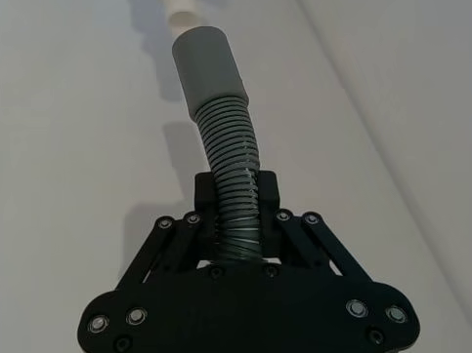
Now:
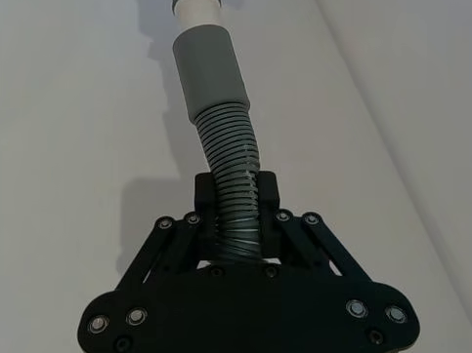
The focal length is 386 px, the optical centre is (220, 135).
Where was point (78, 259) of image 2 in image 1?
[83, 221]
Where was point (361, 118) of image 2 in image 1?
[340, 104]
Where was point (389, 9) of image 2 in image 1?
[363, 5]
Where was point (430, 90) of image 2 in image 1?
[402, 76]
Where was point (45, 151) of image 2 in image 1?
[51, 131]
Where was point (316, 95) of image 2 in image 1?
[297, 84]
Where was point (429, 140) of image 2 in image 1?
[404, 123]
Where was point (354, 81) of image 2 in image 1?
[333, 72]
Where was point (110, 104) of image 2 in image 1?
[108, 92]
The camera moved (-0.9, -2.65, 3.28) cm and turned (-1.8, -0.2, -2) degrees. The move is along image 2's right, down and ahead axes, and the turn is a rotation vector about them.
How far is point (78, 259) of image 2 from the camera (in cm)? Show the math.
Same point in image 1: (83, 221)
Lens distortion: small
With the camera's turn undone = (83, 221) rotated by (1.8, 0.2, 2) degrees = (83, 204)
Shift in y = 204 - 259 = -55 px
Pixels from centre = 204 - 135 = 69 px
Depth = (focal length · move down - pixels from centre · move ahead) / shift = (386 · (-2.65) - 69 · 3.28) / (-55) = (-1022.9 - 226.32) / (-55) = -1249.22 / (-55) = 22.7 cm
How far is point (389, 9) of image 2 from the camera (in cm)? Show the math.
Same point in image 1: (363, 5)
Lens distortion: small
With the camera's turn undone = (363, 5) rotated by (1.8, 0.2, 2) degrees = (371, -4)
Shift in x = 371 - 389 = -18 px
Pixels from centre = 371 - 220 = 151 px
Depth = (focal length · move right - pixels from centre · move ahead) / shift = (386 · (-0.9) - 151 · 3.28) / (-18) = (-347.4 - 495.28) / (-18) = -842.68 / (-18) = 46.8 cm
